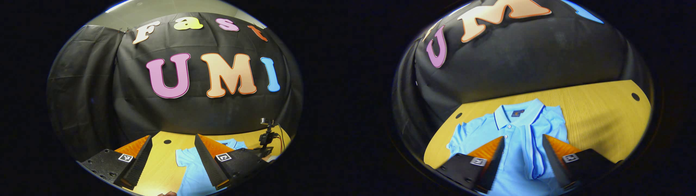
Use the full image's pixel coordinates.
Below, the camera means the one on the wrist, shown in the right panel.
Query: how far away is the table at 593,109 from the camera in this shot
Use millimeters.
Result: approximately 188 mm
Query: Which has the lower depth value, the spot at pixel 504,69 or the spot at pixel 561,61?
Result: the spot at pixel 561,61
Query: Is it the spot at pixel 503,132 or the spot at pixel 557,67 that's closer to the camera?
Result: the spot at pixel 503,132
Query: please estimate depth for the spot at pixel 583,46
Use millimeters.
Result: approximately 184 mm
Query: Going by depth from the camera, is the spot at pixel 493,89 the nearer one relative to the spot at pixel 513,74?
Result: nope
